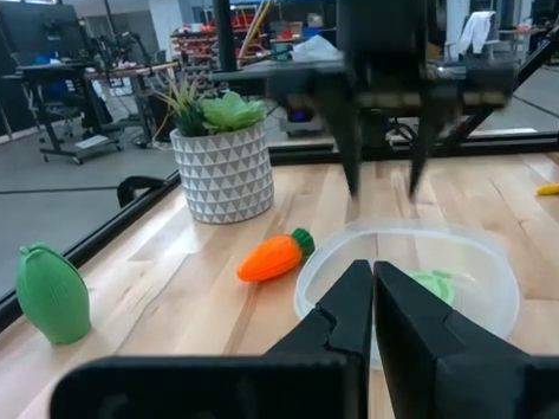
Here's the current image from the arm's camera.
Input: From the camera's view, if the gripper moved a little rightward, would the space between it and the carrot get larger or smaller?
Output: Larger
Input: If the gripper moves left in the camera's view, relative to the carrot is it heading toward it or away from it?
Output: Toward it
